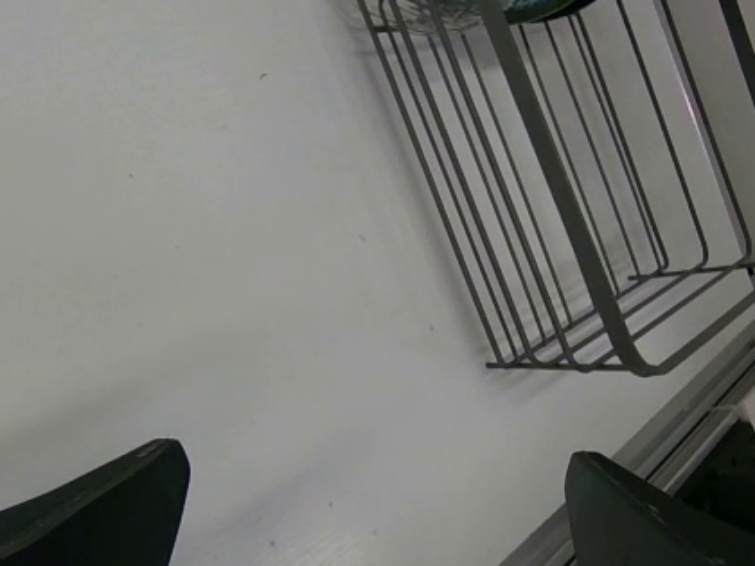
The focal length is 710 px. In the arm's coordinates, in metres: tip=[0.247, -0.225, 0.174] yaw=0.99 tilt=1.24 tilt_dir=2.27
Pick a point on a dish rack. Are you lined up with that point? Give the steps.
Dish rack: pixel (541, 239)
Spot straight below the gripper: (119, 504)
Error right in the image ≈ 0.245 m
Error up in the image ≈ 0.182 m
Image right, in the arm's axes = (cos(yaw), sin(yaw)) = (cos(0.99), sin(0.99)) = (0.549, 0.836)
Image up, in the arm's axes = (-sin(yaw), cos(yaw)) = (-0.836, 0.549)
Move = error right × image right + error up × image up = 0.245 × (0.549, 0.836) + 0.182 × (-0.836, 0.549) = (-0.018, 0.305) m
New position = tip + move = (0.247, -0.225) + (-0.018, 0.305) = (0.229, 0.080) m
Distance to move = √((-0.018)² + 0.305²) = 0.306 m
Lined up (within 0.02 m)? 0.306 ≥ 0.02, so no
